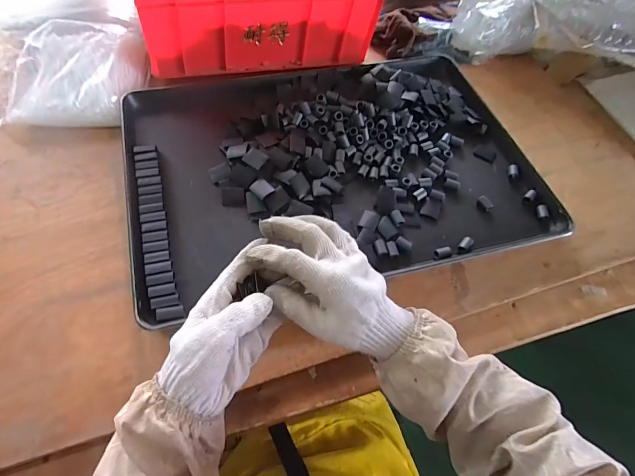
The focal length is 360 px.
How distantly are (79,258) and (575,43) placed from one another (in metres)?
0.877

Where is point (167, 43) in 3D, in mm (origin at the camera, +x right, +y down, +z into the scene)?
(-237, -307, 538)

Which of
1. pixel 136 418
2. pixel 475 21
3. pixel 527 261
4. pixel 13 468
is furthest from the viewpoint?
pixel 475 21

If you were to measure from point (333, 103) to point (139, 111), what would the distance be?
313mm

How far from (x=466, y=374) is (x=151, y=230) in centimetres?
38.6

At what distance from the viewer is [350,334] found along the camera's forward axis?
1.008 feet

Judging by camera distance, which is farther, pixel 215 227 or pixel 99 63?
pixel 99 63

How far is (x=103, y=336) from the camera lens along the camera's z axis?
386mm

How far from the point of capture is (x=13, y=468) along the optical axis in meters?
0.323

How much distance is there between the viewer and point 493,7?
2.297 ft

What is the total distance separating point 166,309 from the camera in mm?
400

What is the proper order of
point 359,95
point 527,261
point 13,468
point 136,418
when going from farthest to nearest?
1. point 359,95
2. point 527,261
3. point 13,468
4. point 136,418

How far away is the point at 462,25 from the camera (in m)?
0.721

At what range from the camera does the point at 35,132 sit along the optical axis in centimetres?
51.4

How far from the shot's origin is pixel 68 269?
1.362 feet

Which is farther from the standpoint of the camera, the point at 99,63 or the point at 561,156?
the point at 561,156

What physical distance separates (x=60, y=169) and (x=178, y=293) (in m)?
0.280

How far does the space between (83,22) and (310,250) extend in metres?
0.588

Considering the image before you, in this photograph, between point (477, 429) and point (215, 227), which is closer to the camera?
point (477, 429)

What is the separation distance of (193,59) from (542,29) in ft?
2.037

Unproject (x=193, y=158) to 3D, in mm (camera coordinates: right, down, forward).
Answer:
(-187, -118, 514)

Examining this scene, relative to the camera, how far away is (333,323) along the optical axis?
0.309 m

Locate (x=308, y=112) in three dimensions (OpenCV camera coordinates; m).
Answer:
(-0.018, -0.199, 0.567)
